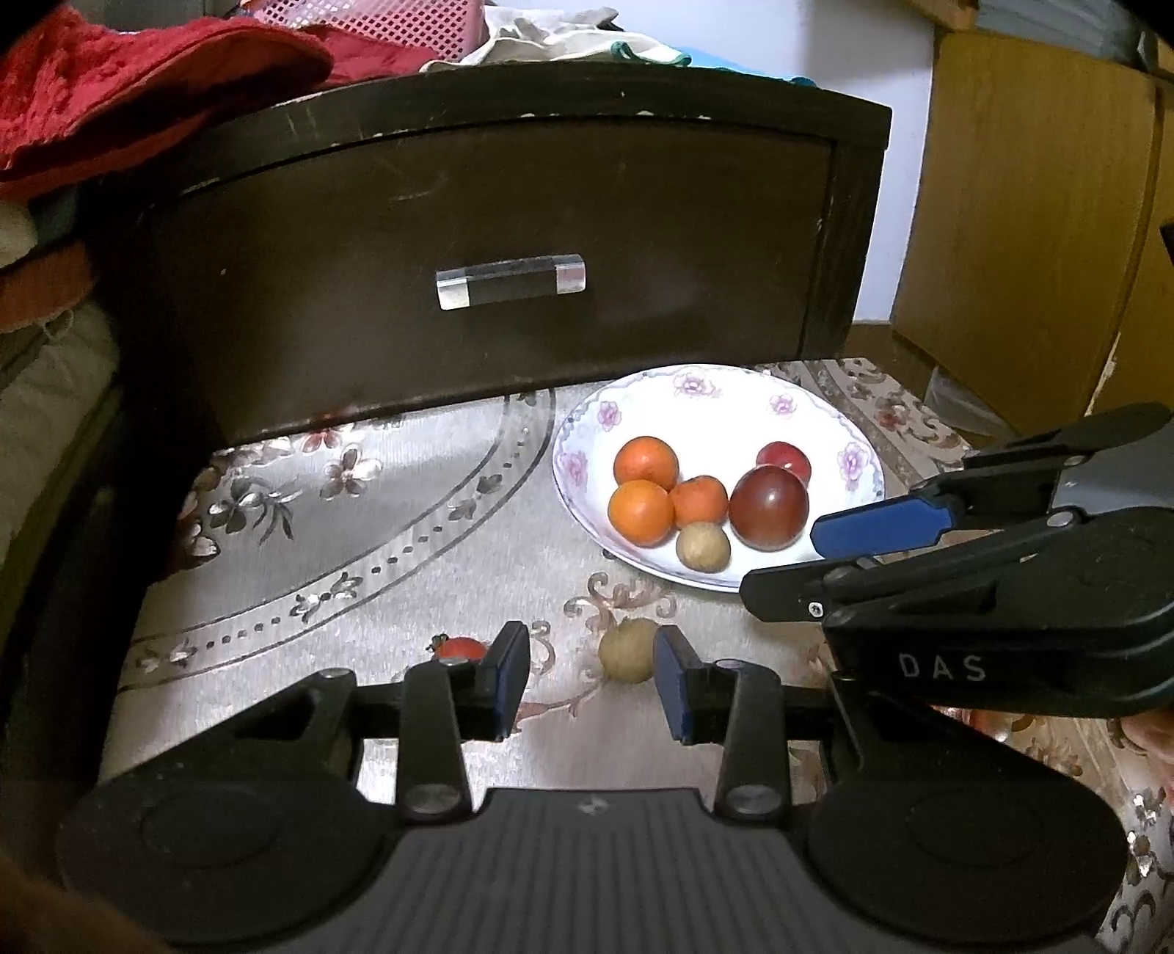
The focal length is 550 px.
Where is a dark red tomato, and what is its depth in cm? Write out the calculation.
Location: (768, 501)
Opposite edges: (752, 547), (785, 469)
Apparent size = √((785 - 752)² + (547 - 469)²) = 85 px
Real size ≈ 4.1 cm
Distance from the camera = focal length · real size / apparent size = 550 · 4.1 / 85 = 26.5 cm
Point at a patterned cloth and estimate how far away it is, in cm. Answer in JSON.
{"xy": [348, 544], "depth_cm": 28.2}
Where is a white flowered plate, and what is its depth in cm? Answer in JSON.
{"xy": [715, 415], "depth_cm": 33.9}
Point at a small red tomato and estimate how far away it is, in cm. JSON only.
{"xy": [784, 455], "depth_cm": 28.1}
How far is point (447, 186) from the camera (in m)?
0.263
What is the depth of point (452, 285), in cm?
29.0
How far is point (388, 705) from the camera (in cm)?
9.1
